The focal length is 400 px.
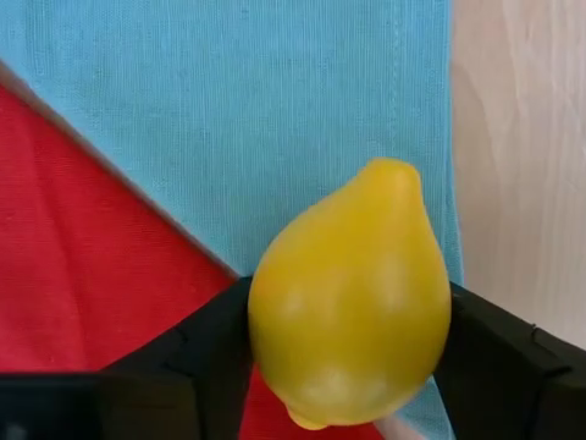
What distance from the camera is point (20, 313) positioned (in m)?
0.111

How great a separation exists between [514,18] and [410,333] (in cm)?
7.7

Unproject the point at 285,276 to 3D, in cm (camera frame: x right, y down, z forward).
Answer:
(-0.2, 1.1, 7.8)

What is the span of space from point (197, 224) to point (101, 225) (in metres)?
0.026

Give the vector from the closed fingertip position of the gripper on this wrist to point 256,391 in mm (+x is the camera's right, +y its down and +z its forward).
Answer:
(-20, 27, 0)

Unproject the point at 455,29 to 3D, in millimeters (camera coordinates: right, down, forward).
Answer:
(38, -44, 93)

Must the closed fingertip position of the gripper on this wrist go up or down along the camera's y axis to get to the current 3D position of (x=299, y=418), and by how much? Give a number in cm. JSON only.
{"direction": "down", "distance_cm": 2.3}

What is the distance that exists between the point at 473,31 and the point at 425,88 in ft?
0.056

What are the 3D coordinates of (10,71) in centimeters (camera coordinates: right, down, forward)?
(-7.3, -3.8, 10.1)

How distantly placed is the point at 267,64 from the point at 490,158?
0.059m

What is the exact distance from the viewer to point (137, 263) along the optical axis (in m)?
0.104

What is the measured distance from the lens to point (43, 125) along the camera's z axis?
4.01 inches

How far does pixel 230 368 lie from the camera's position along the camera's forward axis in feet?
0.244

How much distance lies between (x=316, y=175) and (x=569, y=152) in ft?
0.204

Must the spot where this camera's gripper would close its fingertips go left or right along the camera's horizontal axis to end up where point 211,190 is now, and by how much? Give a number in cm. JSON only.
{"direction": "left", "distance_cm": 3.0}

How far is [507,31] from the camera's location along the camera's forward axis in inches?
3.67

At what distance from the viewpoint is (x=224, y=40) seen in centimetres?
9.6

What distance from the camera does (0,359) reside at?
0.377 feet

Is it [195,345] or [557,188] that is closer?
[195,345]

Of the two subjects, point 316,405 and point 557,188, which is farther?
point 557,188

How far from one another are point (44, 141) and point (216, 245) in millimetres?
52

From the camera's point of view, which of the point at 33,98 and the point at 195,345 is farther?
the point at 33,98

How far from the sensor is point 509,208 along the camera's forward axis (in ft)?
0.326

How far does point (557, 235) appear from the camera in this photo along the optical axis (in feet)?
0.327

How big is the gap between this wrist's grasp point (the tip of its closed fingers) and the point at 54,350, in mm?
80
